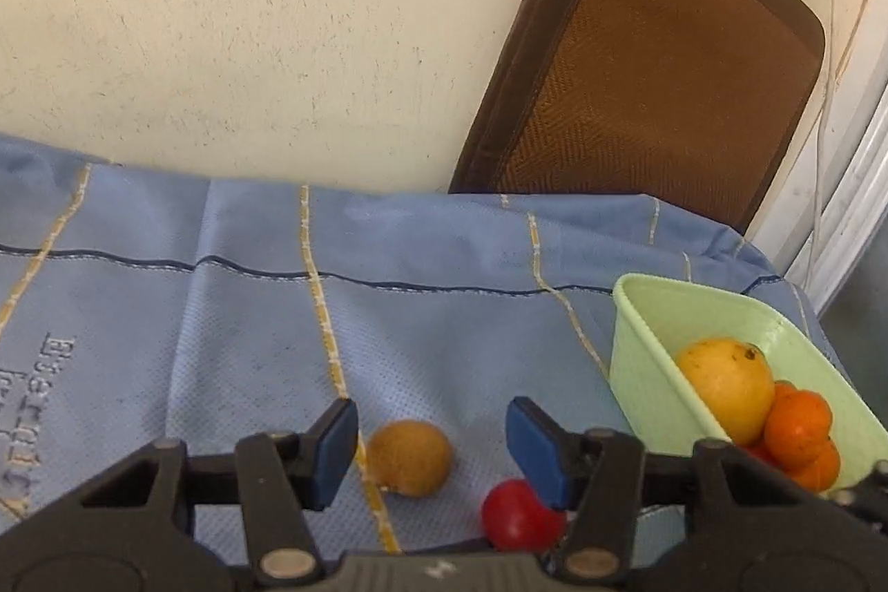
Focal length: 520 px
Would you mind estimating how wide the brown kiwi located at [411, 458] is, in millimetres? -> Around 30 mm, I'd say.
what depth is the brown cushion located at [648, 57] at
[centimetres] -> The brown cushion located at [648, 57] sits about 34.5 cm away.
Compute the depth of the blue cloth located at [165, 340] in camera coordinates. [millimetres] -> I'd estimate 194 mm.
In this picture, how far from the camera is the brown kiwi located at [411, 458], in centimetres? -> About 16.4 cm from the camera.
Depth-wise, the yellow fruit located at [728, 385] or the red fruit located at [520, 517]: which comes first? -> It looks like the red fruit is nearer.
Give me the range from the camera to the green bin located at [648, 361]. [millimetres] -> Looks like 220 mm.
